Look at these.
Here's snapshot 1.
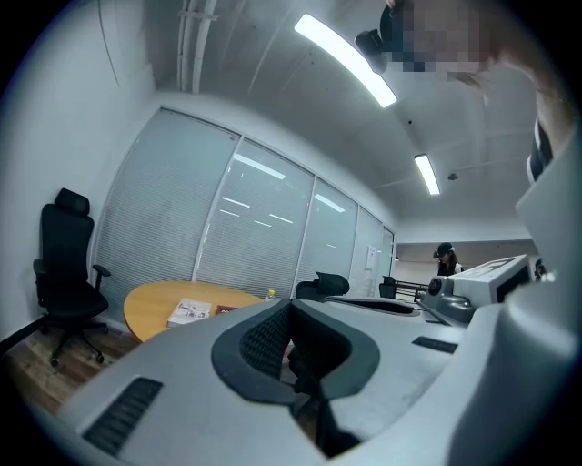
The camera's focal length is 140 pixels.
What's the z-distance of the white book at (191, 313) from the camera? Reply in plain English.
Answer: 51 centimetres.
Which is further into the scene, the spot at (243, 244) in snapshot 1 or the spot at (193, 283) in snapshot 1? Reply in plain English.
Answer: Farther: the spot at (243, 244) in snapshot 1
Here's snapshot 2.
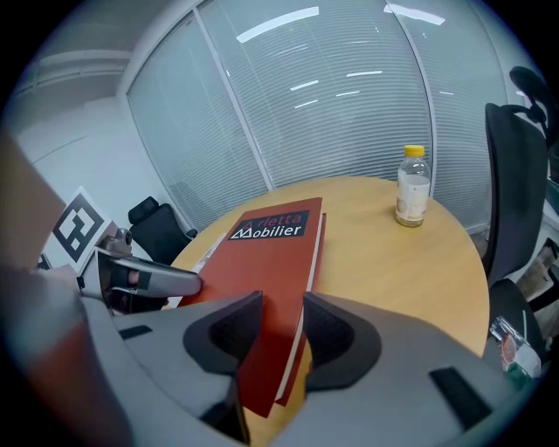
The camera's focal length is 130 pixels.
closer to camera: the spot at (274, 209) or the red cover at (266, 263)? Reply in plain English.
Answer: The red cover at (266, 263), by the look of it.
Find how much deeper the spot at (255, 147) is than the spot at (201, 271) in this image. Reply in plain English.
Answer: Approximately 58 centimetres.
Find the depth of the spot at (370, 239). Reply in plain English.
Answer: Roughly 25 centimetres.
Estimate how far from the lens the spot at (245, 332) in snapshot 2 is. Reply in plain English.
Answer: That's 8 centimetres.
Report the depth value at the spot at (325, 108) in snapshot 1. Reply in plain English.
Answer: The depth is 184 centimetres.
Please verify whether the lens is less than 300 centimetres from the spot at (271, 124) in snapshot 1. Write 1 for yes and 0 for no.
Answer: 1
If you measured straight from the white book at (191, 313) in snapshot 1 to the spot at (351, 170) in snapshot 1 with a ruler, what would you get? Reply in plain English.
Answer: roughly 297 centimetres
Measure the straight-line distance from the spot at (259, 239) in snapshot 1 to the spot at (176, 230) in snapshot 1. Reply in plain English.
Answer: Roughly 82 centimetres in a straight line.
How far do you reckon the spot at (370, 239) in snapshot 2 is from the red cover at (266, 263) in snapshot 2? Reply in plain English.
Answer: 23 centimetres
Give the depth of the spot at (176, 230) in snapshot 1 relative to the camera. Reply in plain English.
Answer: I'd estimate 106 centimetres.
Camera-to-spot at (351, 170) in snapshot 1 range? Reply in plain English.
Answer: About 240 centimetres from the camera.
